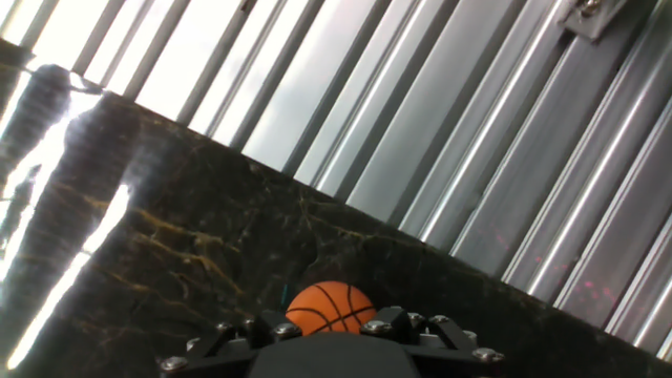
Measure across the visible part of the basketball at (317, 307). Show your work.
Actual size ≈ 5.0 cm
Endpoints: (287, 309), (371, 306)
Apparent size = sqrt((371 - 287)^2 + (309 - 306)^2) = 84 px
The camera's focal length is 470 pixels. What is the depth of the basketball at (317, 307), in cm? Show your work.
Depth = focal length * actual size / apparent size = 470 * 5.0 / 84 = 28.0 cm
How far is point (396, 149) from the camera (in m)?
0.323
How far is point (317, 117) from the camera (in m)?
0.324
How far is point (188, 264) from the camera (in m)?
0.323
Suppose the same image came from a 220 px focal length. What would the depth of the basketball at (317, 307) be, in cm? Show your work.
Depth = focal length * actual size / apparent size = 220 * 5.0 / 84 = 13.1 cm
